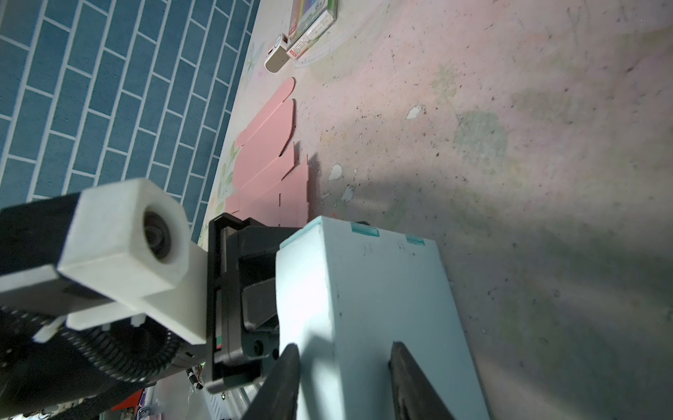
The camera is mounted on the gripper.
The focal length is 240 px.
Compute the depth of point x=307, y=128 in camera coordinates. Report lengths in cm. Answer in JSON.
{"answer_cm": 33.3}
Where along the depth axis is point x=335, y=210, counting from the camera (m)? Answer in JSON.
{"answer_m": 0.258}
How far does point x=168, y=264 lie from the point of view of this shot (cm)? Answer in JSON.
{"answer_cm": 9.1}
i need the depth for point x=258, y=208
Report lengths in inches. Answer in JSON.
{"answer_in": 15.5}
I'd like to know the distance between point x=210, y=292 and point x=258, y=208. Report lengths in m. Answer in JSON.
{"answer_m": 0.265}
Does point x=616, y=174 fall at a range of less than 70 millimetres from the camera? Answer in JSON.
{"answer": false}
